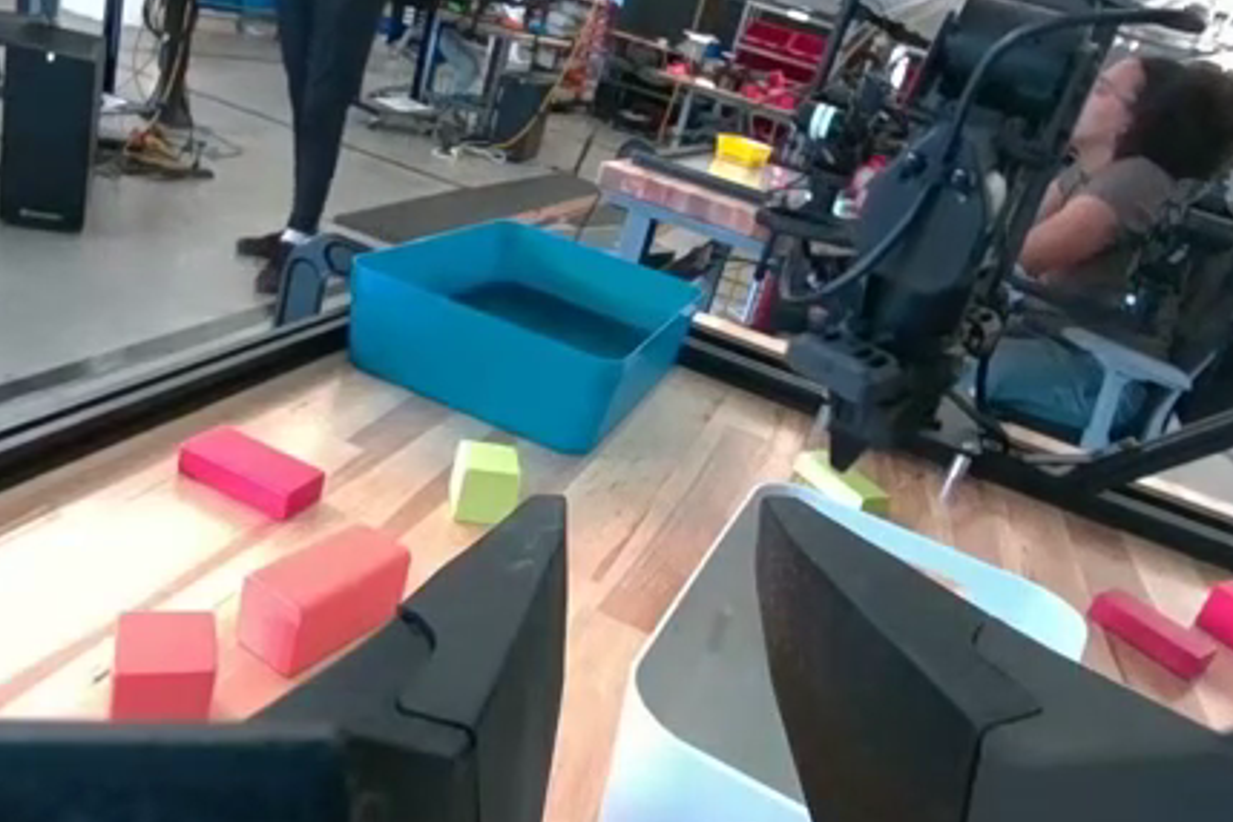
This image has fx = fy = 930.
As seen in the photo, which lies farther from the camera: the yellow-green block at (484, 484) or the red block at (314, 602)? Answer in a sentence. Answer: Comparing how far the yellow-green block at (484, 484) and the red block at (314, 602) are from the camera, the farther is the yellow-green block.
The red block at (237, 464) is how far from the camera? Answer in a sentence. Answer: The image puts the red block at (237, 464) at a depth of 43.2 centimetres.
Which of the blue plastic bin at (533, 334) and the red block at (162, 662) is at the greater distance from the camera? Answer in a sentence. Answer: Comparing the red block at (162, 662) and the blue plastic bin at (533, 334), the more distant object is the blue plastic bin.
